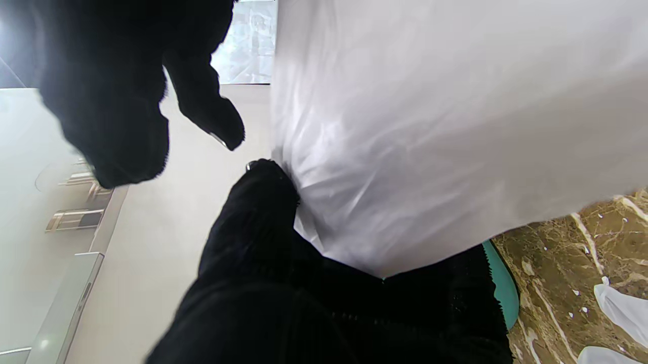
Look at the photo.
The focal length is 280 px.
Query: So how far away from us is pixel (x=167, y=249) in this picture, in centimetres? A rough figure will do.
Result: 69 centimetres
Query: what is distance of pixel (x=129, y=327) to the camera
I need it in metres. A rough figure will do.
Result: 0.57 metres
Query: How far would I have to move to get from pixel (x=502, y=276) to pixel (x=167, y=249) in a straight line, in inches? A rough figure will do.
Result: 28 inches
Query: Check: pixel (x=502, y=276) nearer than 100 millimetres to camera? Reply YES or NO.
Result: NO
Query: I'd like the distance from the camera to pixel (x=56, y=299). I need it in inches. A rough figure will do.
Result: 23 inches
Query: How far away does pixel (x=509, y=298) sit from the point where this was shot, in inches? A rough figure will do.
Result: 10 inches
